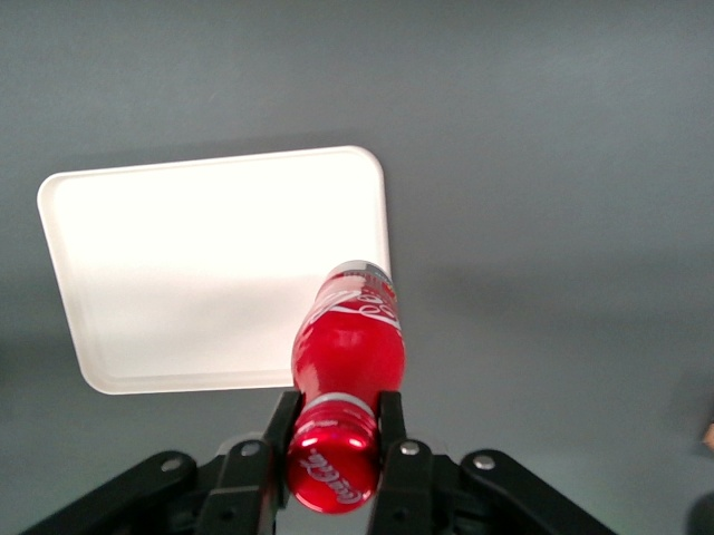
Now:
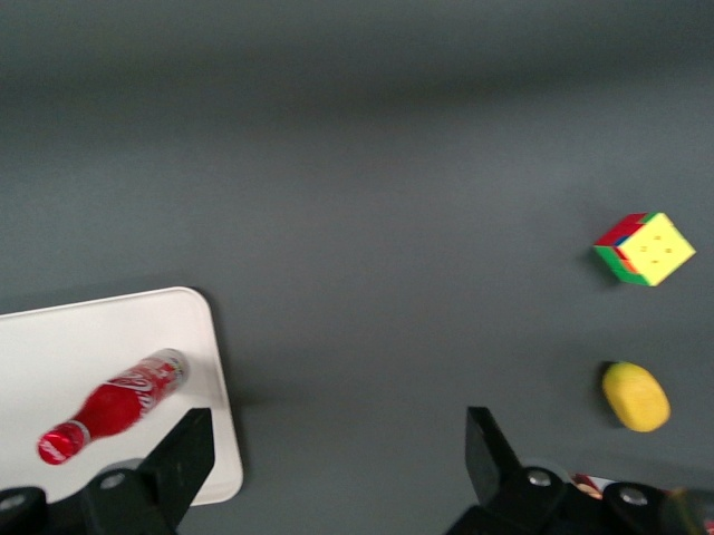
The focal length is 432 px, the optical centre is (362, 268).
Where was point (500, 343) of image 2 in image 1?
[682, 244]
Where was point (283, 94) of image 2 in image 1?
out of view
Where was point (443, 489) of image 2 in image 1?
[589, 390]
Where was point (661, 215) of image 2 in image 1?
out of view
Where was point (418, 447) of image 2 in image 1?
[573, 346]
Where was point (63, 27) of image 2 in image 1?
out of view
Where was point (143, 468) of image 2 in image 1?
on the gripper
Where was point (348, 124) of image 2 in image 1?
out of view
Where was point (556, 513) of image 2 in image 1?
on the gripper
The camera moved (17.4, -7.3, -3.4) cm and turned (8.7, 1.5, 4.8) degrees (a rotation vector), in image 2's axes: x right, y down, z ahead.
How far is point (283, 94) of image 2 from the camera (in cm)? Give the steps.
In image 1: out of view, so can't triangulate
Depth ≈ 48.5 cm
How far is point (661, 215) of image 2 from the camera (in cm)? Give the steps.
In image 1: out of view, so can't triangulate
Depth ≈ 44.0 cm
